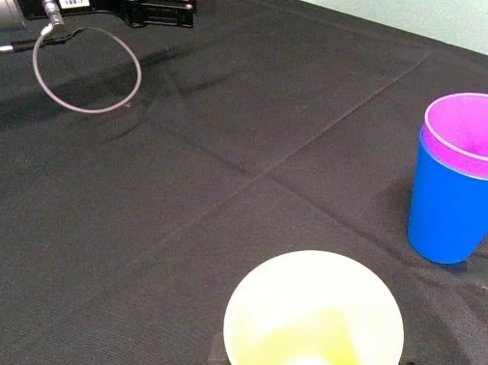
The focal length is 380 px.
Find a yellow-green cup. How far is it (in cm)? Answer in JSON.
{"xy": [313, 321], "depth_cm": 17.4}
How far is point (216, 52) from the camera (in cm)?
48.3
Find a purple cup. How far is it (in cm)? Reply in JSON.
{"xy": [487, 136], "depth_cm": 22.9}
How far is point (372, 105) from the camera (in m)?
0.39
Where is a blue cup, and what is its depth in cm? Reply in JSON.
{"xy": [457, 205], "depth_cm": 20.7}
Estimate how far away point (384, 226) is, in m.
0.28
